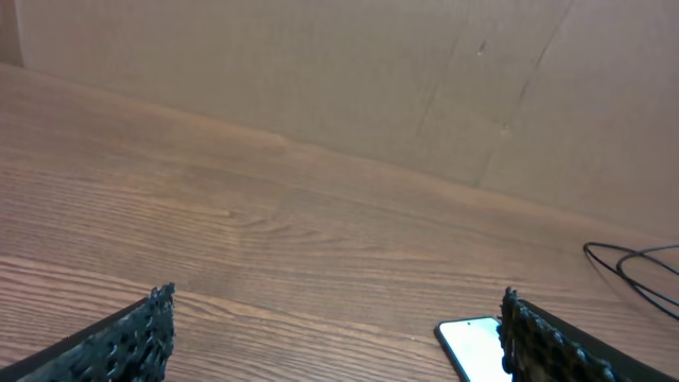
the phone at [468, 335] L/R: Right
